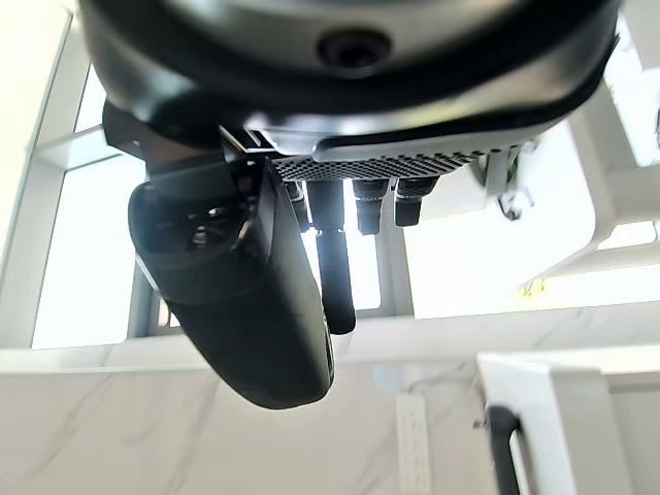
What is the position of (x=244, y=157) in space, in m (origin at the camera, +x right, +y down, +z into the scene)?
(-0.016, -0.020, 0.060)

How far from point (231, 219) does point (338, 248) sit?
0.292 feet

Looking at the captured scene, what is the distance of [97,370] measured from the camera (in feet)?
3.35

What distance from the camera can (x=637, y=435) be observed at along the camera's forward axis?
0.703 ft

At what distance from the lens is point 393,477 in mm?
666

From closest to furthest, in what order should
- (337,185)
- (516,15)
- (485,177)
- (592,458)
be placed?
(516,15) → (337,185) → (592,458) → (485,177)

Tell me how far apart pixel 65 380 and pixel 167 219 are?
1369 mm

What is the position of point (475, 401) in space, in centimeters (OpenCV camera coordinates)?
(31.4, 30.4, 66.1)

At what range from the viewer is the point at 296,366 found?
78mm

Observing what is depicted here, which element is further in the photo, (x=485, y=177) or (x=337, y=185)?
(x=485, y=177)

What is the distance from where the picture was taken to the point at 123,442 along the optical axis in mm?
906

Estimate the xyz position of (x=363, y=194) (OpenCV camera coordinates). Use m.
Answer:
(0.016, -0.029, 0.137)

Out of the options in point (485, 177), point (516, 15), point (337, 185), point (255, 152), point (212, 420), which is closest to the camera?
point (516, 15)

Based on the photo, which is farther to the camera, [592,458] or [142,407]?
[142,407]

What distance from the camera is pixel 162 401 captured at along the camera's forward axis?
0.90 meters

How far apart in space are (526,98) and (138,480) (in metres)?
1.17

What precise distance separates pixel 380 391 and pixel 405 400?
63 millimetres

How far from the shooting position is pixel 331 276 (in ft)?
0.44

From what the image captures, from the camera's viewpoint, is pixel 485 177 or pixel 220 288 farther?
pixel 485 177

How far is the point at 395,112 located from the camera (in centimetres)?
4.7

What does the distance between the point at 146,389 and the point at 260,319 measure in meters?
1.08

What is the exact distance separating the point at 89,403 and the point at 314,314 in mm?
1259

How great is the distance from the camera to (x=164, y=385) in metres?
0.92
